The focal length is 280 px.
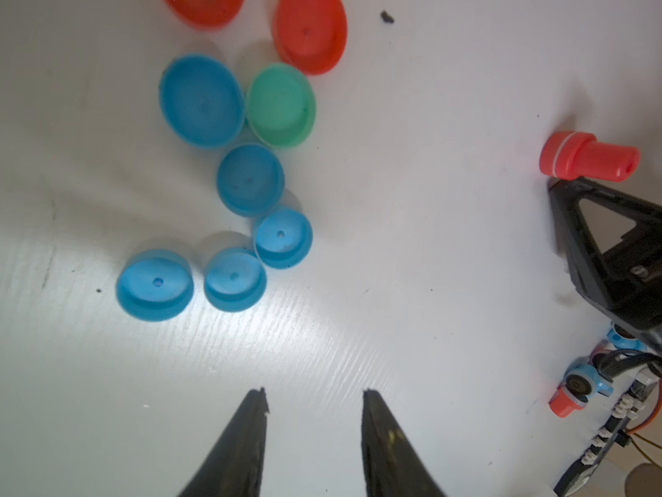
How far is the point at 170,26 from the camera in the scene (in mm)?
82

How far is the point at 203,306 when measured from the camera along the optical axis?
119 millimetres

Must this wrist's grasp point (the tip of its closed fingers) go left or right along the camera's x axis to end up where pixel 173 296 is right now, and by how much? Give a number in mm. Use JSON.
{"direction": "left", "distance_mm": 58}

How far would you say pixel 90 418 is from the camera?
0.374 feet

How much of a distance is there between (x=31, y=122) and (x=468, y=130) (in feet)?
0.585

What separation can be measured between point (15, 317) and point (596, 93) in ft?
1.034

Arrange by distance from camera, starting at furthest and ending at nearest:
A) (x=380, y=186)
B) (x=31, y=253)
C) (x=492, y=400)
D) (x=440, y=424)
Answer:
(x=492, y=400) > (x=440, y=424) > (x=380, y=186) > (x=31, y=253)

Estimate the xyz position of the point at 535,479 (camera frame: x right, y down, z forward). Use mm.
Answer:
(333, 354, 479)

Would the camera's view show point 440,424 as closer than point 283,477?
No

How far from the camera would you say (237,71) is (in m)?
0.094

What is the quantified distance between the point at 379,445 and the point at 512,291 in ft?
0.676

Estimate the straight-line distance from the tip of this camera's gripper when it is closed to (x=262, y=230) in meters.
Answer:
0.065

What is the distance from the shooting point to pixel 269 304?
0.134 m

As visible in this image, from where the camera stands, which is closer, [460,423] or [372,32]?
[372,32]

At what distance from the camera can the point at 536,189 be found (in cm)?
19.5

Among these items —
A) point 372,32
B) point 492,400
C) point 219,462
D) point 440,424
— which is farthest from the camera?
point 492,400

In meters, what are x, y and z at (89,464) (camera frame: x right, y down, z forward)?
(-0.112, 0.094, 0.121)

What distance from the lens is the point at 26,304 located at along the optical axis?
90 millimetres

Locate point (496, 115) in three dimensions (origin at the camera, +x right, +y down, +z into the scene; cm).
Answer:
(8.9, -6.7, 15.5)

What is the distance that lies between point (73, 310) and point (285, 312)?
0.278 feet

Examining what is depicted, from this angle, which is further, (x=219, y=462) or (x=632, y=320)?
(x=632, y=320)

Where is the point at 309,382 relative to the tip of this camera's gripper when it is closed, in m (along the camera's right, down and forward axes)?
(-0.007, 0.025, 0.070)

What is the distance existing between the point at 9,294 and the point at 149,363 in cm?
5.3

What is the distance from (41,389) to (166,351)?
0.148 ft

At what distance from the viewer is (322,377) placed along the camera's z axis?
0.169 m

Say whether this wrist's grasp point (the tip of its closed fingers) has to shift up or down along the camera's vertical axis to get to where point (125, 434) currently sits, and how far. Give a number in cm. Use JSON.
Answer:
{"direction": "down", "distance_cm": 3.2}

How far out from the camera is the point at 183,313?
0.116 meters
